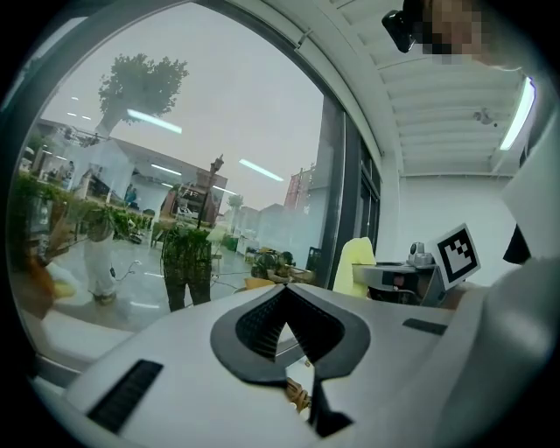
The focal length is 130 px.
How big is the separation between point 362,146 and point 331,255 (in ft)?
3.495

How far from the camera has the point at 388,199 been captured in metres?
1.413

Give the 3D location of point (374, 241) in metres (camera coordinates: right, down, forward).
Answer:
(1.130, 0.262, 1.413)

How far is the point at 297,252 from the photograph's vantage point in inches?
30.42

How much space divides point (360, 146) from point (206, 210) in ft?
3.984

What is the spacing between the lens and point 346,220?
859mm

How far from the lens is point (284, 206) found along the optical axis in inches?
28.73

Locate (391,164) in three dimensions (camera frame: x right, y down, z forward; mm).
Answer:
(1503, -776, 1414)

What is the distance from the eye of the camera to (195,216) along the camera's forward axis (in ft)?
1.502

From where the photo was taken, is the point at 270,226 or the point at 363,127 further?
the point at 363,127

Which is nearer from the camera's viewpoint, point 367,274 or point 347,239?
point 367,274

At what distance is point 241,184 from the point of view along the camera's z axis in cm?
57.9

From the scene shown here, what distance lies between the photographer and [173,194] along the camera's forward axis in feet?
1.338

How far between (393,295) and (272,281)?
60.1cm

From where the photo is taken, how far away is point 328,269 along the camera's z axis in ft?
2.808

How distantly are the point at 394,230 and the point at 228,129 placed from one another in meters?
1.885

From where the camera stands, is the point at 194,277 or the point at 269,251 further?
the point at 269,251

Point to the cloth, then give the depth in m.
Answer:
(354,265), 0.183 m
